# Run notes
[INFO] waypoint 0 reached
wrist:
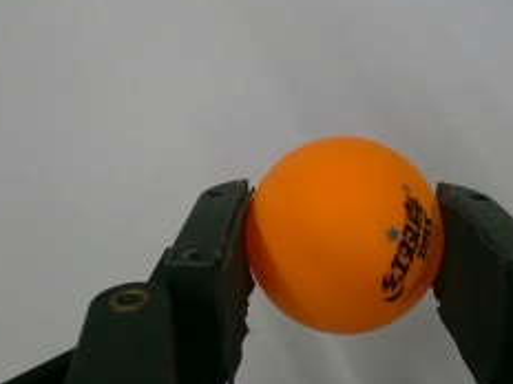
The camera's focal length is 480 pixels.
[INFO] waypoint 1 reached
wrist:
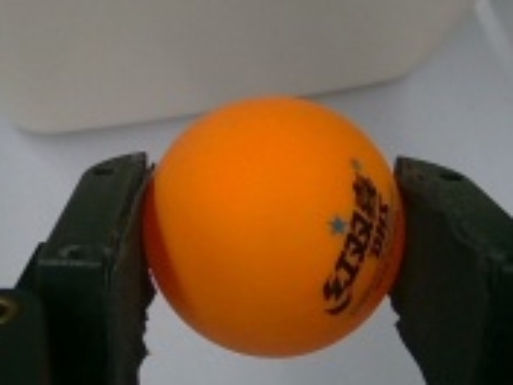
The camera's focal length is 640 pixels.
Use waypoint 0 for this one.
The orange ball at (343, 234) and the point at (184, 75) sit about 14 cm from each other.
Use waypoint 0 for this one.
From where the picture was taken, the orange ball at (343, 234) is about 8 cm away.
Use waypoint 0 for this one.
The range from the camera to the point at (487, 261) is 7 cm.
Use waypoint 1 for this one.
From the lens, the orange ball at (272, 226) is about 8 cm away.
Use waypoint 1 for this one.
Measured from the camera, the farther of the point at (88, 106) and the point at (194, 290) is the point at (88, 106).
